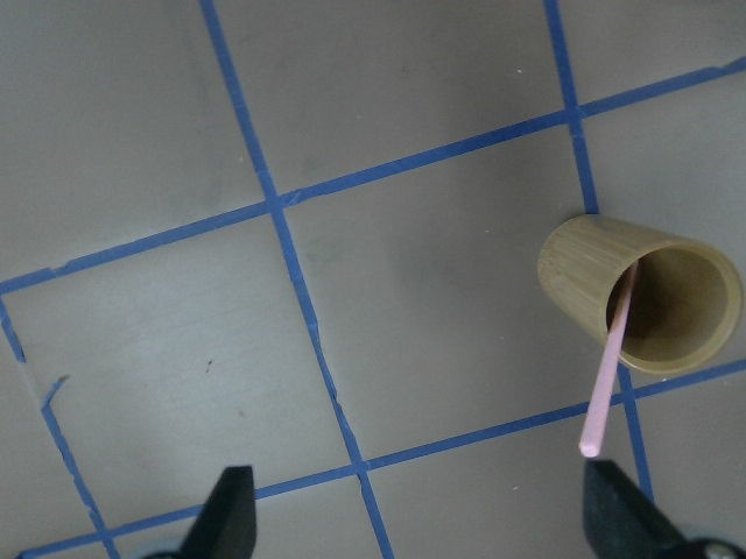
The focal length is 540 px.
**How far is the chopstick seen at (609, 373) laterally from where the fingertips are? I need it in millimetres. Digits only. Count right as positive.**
111

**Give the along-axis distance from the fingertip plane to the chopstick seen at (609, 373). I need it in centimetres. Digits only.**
12.4

